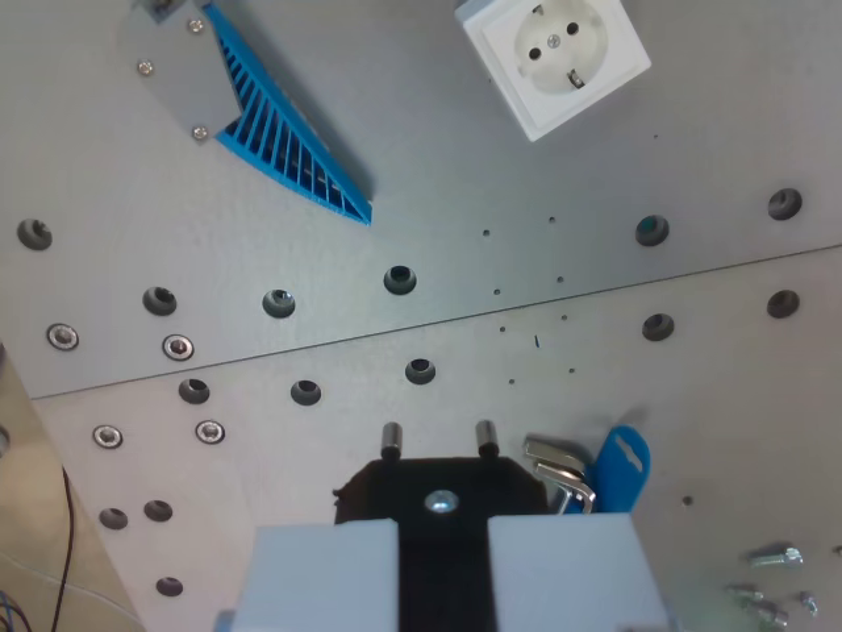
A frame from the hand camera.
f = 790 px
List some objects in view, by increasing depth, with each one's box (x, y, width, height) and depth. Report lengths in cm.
silver metal bolt: [137, 59, 17, 17], 35.4 cm
white power socket: [455, 0, 196, 141], 36.3 cm
blue plastic bracket: [204, 4, 168, 221], 38.4 cm
silver metal bolt: [46, 324, 33, 28], 46.1 cm
silver metal bolt: [162, 334, 33, 27], 46.4 cm
silver metal bolt: [195, 420, 30, 25], 49.3 cm
silver metal bolt: [92, 425, 30, 24], 49.3 cm
silver metal bolt: [749, 546, 55, 21], 53.9 cm
silver metal bolt: [725, 585, 39, 17], 55.8 cm

